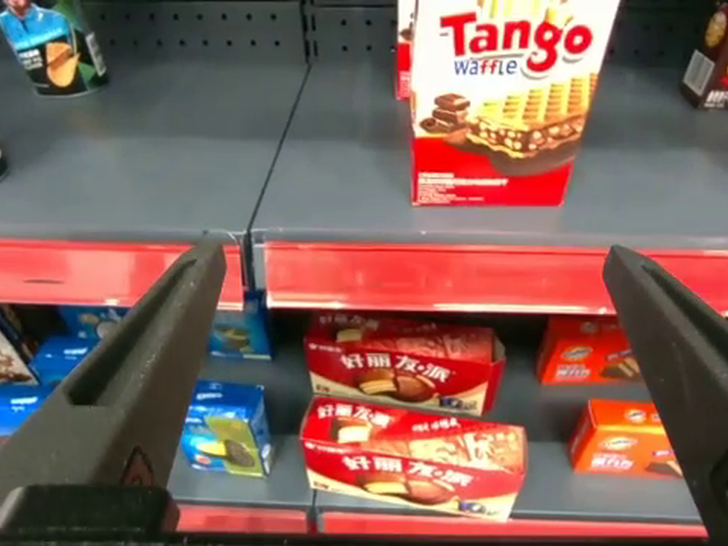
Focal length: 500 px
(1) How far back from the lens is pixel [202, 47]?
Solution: 19.6 in
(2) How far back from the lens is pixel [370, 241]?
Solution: 11.7 in
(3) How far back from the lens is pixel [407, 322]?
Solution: 24.4 in
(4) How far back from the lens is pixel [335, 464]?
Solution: 20.9 in
